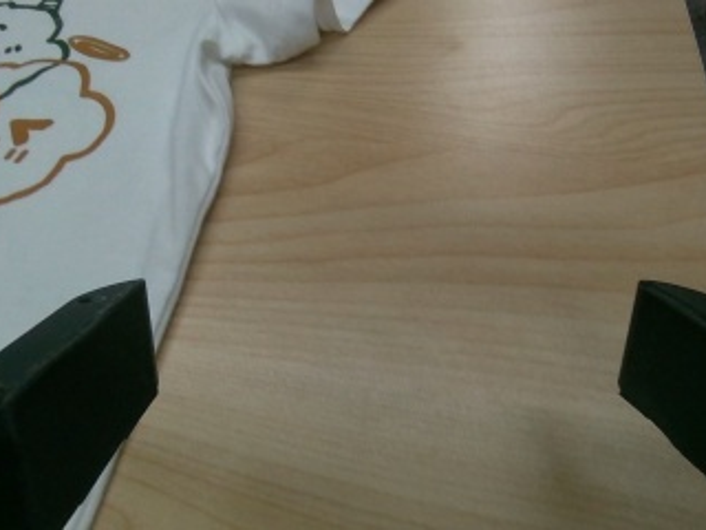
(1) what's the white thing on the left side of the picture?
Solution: it's a white t-shirt with a cartoon drawing on it.
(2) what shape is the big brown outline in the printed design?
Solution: it's a puffy, cloud-like shape with a scalloped edge.
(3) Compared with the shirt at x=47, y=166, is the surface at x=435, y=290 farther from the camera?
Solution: nope
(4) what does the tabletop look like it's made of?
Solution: it looks like wood or a wood-grain laminate.
